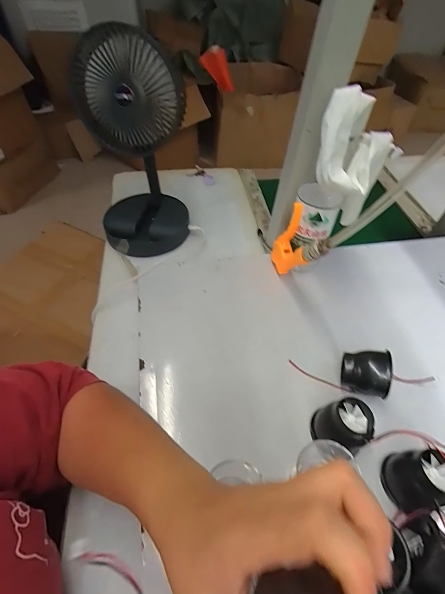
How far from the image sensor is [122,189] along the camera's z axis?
0.751 m

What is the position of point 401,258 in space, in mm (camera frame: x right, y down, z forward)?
(308, -66, 540)

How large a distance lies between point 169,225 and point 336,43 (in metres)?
0.364

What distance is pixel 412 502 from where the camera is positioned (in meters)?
0.300

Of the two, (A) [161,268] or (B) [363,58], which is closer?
(A) [161,268]

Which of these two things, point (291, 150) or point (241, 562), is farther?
point (291, 150)

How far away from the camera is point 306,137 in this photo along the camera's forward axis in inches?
16.44

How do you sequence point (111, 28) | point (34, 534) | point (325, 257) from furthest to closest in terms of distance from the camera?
point (325, 257) → point (111, 28) → point (34, 534)

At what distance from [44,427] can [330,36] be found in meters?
0.476

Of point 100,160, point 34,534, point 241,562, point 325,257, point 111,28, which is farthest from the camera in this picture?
point 100,160

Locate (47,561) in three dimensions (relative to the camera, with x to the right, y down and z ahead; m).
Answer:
(-0.138, 0.209, 0.248)

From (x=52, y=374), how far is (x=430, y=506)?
0.382 meters

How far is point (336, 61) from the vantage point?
0.353m

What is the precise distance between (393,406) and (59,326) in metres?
0.665

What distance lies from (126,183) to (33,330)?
400 mm

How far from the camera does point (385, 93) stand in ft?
7.110

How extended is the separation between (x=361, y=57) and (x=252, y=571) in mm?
2521

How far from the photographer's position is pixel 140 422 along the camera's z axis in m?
0.288

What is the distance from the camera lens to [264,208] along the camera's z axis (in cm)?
70.5

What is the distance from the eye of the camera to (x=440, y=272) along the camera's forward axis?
531mm

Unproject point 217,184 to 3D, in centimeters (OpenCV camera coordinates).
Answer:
(-1.2, -25.6, 71.7)

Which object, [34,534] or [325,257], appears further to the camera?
[325,257]

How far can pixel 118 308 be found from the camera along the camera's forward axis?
0.483 metres
